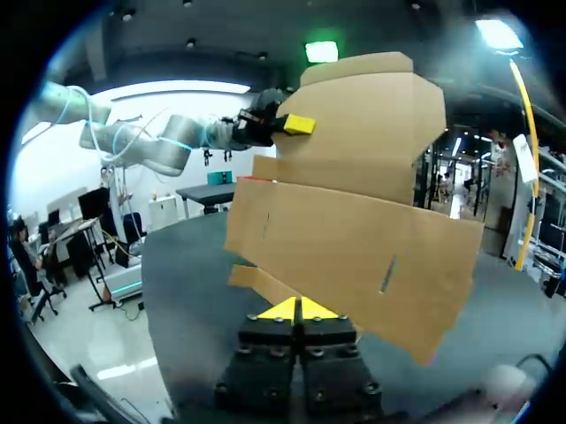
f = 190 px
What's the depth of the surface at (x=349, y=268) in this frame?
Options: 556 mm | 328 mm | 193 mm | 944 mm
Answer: 193 mm
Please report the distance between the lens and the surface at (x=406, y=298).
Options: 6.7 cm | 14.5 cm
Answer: 14.5 cm
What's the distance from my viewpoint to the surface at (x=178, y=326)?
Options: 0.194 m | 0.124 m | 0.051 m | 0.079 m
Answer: 0.194 m
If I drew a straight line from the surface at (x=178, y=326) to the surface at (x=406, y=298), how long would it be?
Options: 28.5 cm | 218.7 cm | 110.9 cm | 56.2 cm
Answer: 28.5 cm
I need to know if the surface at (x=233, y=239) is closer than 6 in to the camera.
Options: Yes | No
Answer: No
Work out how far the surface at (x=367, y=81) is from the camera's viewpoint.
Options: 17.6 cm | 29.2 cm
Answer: 17.6 cm
